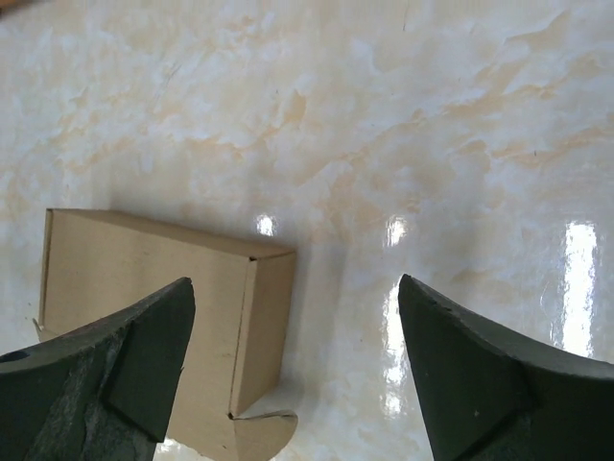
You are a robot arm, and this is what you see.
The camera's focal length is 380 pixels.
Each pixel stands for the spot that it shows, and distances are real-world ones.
- spatial distance point (x=379, y=183) to point (x=307, y=121): 0.063 meters
- lens-to-point (x=538, y=288) distance: 0.191 meters
- deeper object, point (x=179, y=349) vs point (x=399, y=241): point (x=399, y=241)
